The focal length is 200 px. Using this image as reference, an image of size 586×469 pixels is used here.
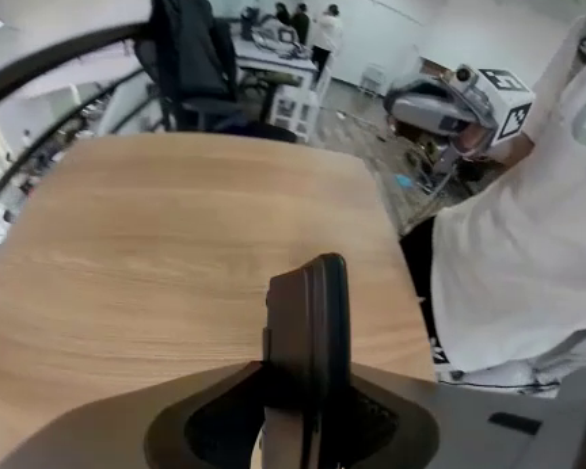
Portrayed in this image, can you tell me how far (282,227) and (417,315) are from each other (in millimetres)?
306

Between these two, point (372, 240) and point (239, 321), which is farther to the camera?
point (372, 240)

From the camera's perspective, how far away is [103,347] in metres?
0.175

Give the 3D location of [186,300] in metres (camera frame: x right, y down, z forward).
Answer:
(-0.144, 0.086, 0.247)

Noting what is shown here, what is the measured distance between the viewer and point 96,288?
8.35 inches

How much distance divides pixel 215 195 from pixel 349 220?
0.272m

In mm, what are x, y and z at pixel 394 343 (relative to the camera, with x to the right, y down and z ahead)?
(172, 179, 293)

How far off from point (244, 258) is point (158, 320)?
154 mm

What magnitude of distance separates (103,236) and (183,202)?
5.76 inches

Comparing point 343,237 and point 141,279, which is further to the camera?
point 343,237

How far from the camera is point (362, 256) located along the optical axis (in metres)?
0.379

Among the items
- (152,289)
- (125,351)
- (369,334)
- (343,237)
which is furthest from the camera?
(343,237)

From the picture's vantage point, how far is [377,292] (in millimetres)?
344

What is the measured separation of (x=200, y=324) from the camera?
235 mm

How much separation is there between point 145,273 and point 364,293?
13.68 inches

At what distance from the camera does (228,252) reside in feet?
1.016

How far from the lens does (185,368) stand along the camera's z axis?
0.656ft

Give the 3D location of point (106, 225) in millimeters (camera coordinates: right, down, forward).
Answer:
(-307, -25, 270)

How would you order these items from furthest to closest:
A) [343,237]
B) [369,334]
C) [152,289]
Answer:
[343,237], [369,334], [152,289]

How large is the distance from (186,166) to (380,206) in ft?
1.471

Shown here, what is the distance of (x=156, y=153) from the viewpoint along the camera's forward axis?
39.8 cm

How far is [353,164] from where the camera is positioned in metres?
0.563

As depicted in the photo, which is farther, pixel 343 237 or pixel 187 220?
pixel 343 237
